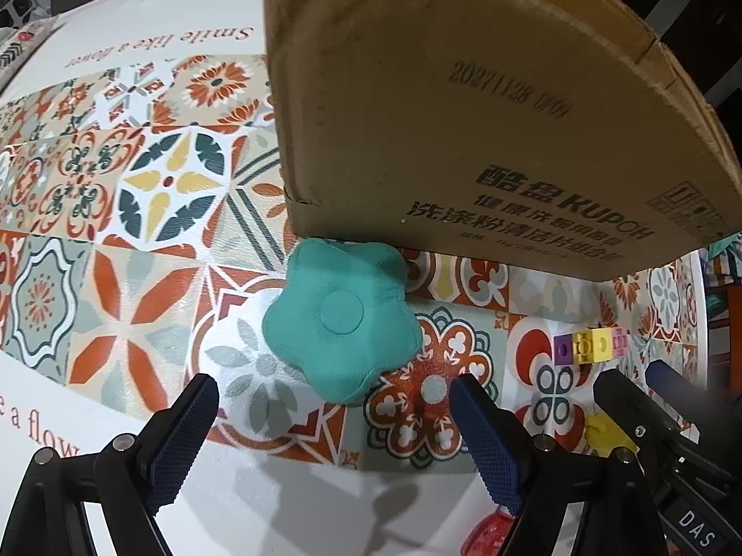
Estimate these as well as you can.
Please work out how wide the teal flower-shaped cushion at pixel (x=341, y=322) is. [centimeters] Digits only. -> 7.6
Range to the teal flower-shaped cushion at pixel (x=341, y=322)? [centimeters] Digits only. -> 14.6
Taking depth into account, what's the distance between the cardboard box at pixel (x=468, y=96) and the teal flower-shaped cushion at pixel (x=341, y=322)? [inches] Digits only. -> 4.3
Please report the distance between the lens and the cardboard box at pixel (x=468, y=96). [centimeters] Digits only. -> 6.3
